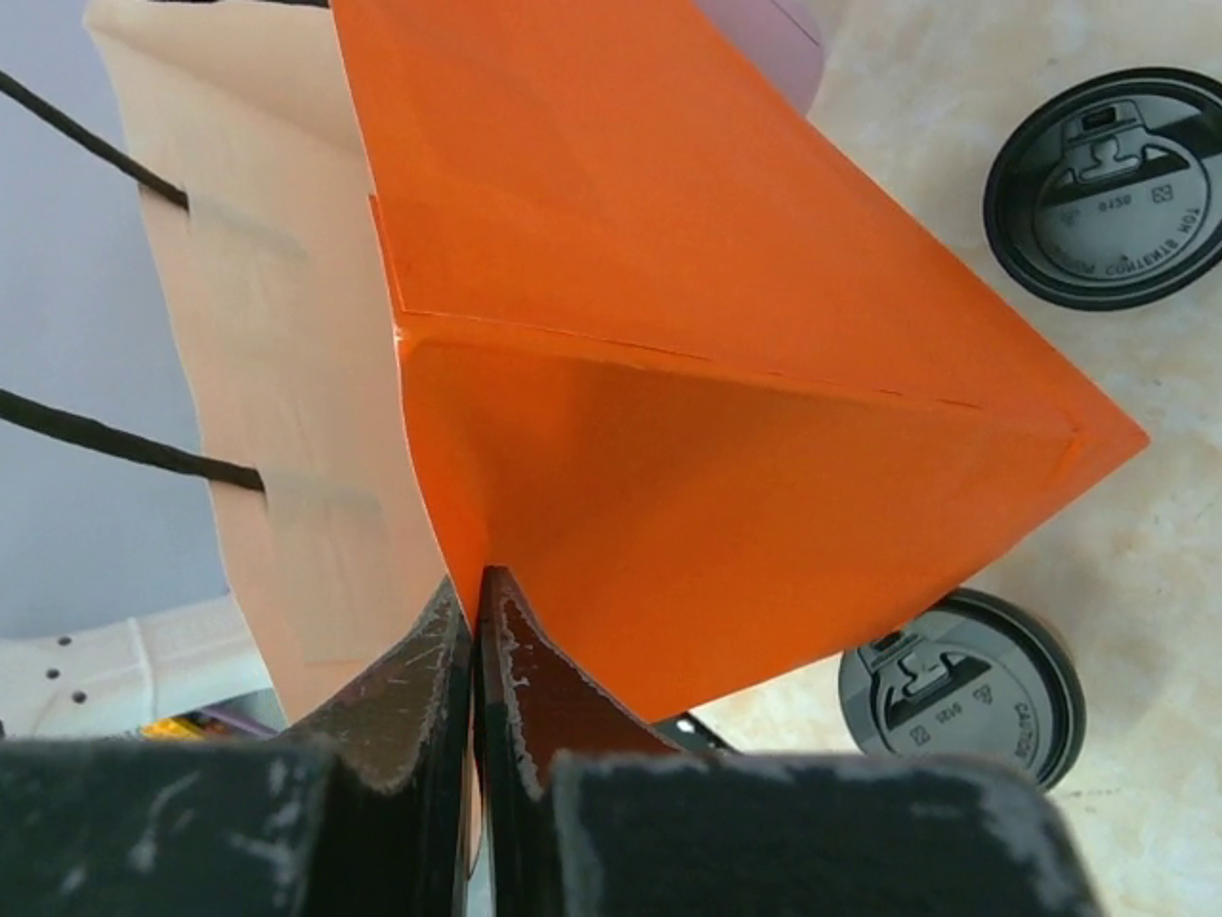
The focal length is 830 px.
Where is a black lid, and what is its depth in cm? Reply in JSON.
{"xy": [1129, 170], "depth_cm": 33.3}
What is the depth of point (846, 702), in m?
0.353
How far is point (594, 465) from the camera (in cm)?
15.5
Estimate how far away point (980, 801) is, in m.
0.033
